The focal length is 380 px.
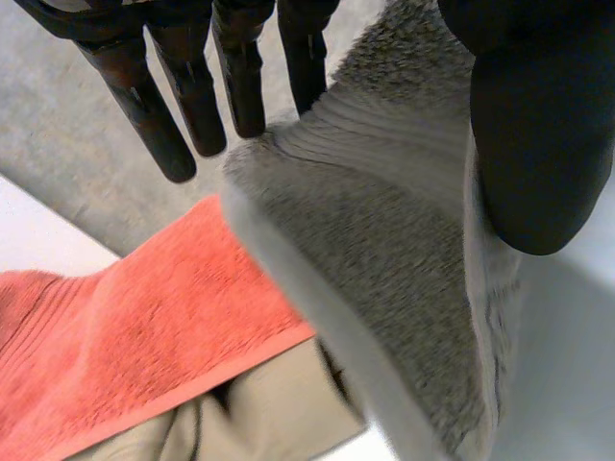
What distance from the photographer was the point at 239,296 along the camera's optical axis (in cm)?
19.1

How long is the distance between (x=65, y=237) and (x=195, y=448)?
0.503 meters

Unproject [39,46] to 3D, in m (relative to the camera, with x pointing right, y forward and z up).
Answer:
(-0.340, 0.473, 0.237)

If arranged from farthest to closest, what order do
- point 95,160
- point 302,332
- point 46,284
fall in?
point 95,160
point 46,284
point 302,332

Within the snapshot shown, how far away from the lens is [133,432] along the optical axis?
7.30 inches

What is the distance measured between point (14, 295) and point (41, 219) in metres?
0.271

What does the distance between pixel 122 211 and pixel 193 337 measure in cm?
46.0

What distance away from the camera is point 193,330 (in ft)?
0.635

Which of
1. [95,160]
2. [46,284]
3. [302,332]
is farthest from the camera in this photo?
[95,160]

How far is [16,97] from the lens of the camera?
492 millimetres

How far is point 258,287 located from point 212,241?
0.042 meters

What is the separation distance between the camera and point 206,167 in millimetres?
578

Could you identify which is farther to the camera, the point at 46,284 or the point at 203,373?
the point at 46,284

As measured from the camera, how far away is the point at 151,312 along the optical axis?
20.4cm

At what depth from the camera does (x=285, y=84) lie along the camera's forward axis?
22.26 inches

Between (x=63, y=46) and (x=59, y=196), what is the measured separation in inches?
8.17

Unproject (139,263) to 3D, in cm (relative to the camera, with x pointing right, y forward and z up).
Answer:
(-9.9, 22.0, -1.8)

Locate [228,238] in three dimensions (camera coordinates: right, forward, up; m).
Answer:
(-0.044, 0.210, -0.003)

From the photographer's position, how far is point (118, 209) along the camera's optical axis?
579 millimetres

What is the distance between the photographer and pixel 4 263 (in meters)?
0.507

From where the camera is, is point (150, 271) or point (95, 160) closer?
point (150, 271)

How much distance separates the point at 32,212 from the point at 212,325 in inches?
19.82

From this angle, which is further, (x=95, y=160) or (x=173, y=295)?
(x=95, y=160)
